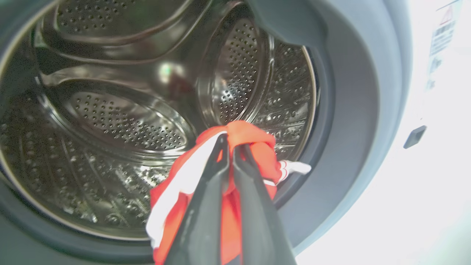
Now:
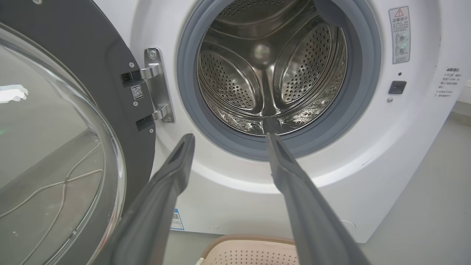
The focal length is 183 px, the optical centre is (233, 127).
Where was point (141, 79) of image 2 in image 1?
out of view
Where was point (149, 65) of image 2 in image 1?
out of view
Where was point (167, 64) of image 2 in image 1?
out of view
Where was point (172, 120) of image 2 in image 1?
out of view
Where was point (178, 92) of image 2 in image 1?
out of view
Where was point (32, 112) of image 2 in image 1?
out of view
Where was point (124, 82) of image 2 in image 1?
out of view
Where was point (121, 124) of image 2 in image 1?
out of view
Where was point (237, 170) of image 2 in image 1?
out of view
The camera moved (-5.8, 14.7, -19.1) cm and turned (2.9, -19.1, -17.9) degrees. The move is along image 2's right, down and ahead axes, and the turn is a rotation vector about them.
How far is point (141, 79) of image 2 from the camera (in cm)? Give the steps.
Same point in image 1: out of view, so can't triangulate
Depth by eye ≈ 29.9 cm
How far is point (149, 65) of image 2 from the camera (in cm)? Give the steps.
Same point in image 1: out of view, so can't triangulate
Depth by eye ≈ 31.7 cm
